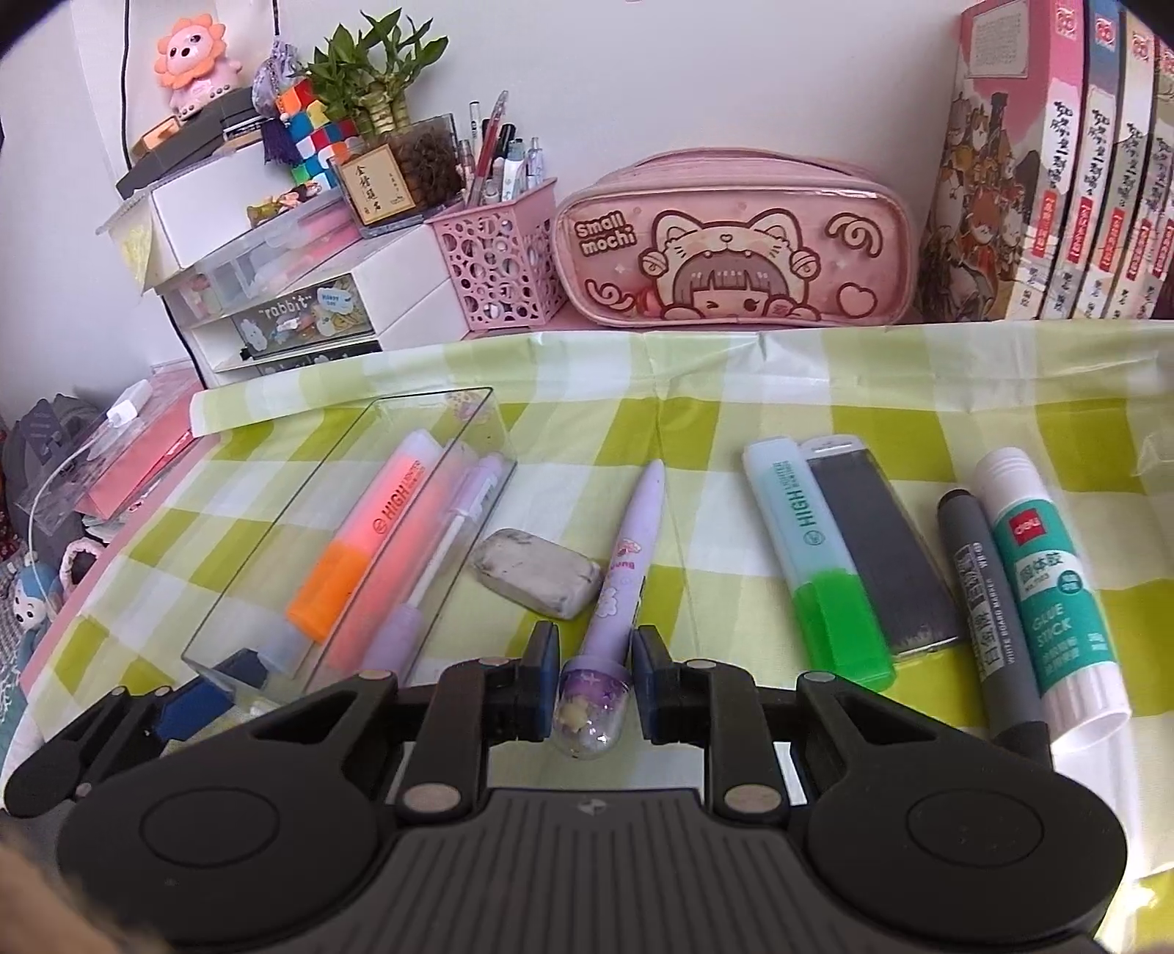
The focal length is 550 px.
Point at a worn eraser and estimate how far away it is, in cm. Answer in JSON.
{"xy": [532, 569], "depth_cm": 20.0}
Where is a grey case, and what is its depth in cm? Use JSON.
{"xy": [880, 543], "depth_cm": 17.8}
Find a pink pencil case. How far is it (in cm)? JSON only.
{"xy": [734, 242], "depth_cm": 28.0}
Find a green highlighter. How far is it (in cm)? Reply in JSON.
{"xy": [822, 558], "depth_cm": 17.1}
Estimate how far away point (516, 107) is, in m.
0.329
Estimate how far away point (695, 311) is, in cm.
31.8
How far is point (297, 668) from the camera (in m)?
0.194
